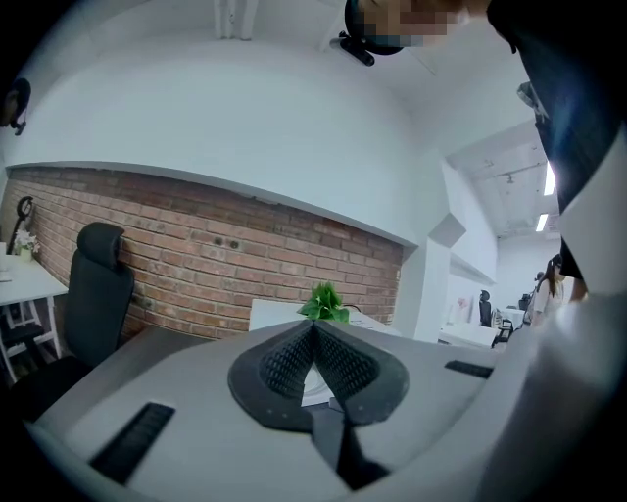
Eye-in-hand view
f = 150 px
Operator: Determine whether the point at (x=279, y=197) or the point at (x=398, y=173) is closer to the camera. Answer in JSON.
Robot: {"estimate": "point at (x=279, y=197)"}
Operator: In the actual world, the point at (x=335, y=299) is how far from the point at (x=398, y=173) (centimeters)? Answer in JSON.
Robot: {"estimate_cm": 93.1}
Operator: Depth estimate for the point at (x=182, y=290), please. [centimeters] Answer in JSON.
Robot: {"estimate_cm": 49.1}
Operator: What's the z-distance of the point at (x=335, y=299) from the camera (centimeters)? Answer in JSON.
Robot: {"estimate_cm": 40.6}
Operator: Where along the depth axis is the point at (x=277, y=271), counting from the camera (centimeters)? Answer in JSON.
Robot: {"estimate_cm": 65.2}
